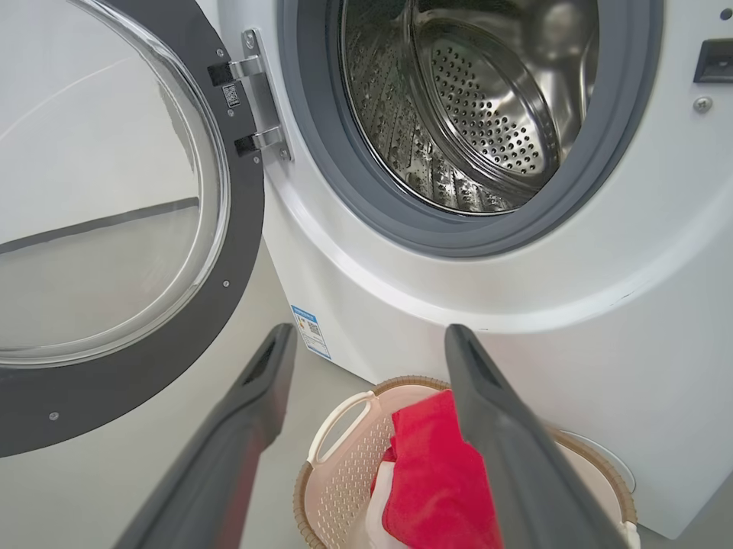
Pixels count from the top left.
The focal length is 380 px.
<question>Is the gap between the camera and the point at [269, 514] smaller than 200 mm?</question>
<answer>nope</answer>
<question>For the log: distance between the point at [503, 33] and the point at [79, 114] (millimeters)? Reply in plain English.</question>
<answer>Measured in 3D, the distance from the point at [503, 33] to the point at [79, 114] is 577 mm.</answer>
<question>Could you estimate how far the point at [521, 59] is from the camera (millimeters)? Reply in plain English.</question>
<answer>From where the picture was taken, the point at [521, 59] is about 573 mm away.</answer>
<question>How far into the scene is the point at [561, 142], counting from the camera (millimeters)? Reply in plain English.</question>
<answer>The distance from the camera to the point at [561, 142] comes out to 601 mm.</answer>
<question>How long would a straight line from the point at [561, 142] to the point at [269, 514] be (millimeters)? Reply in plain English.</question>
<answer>The segment joining the point at [561, 142] and the point at [269, 514] has a length of 709 mm.</answer>
